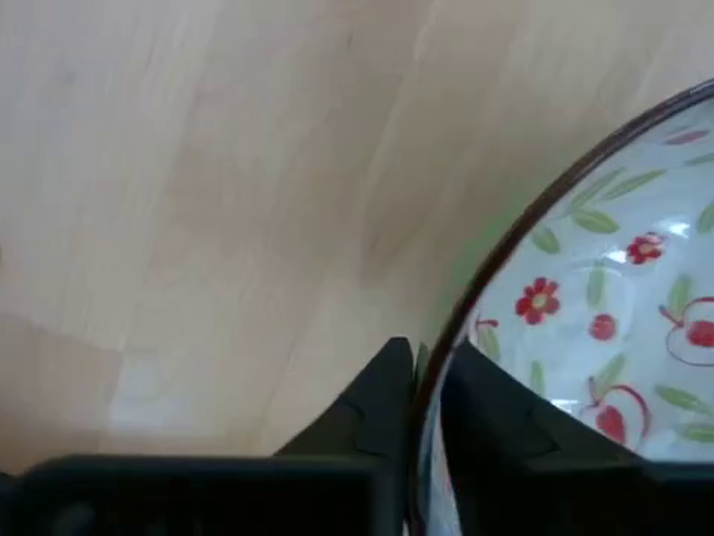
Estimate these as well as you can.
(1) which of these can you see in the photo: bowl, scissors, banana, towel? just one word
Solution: bowl
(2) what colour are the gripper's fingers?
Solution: black
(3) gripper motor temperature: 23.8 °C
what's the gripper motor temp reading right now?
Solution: 23.8 °C
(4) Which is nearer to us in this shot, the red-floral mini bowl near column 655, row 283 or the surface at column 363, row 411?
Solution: the surface at column 363, row 411
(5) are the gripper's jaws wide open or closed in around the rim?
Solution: they're closed in around the rim.
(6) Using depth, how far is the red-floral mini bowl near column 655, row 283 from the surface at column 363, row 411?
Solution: 108 mm
